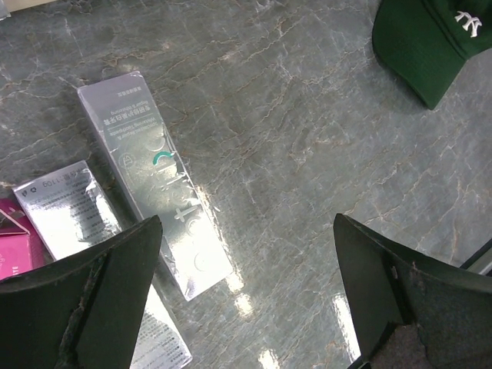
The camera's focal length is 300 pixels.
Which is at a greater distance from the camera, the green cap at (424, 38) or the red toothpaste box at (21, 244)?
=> green cap
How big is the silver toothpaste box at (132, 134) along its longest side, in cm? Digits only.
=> 17
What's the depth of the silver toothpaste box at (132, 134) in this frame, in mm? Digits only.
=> 210
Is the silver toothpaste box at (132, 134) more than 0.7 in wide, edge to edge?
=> yes
